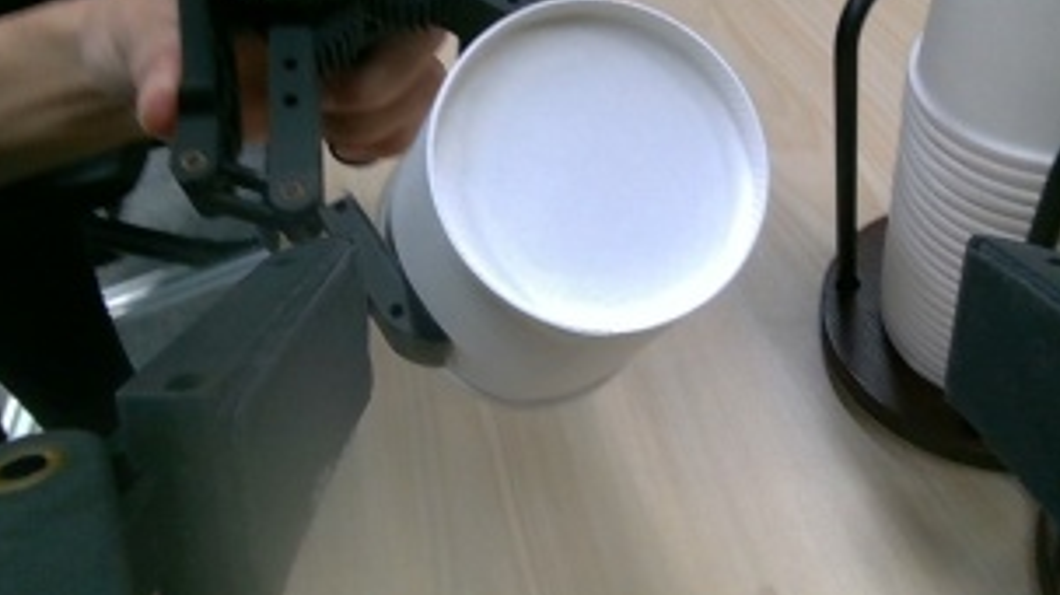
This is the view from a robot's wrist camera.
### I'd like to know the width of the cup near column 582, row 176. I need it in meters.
Approximately 0.070 meters.

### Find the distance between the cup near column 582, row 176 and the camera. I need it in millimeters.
I'd say 115 millimeters.

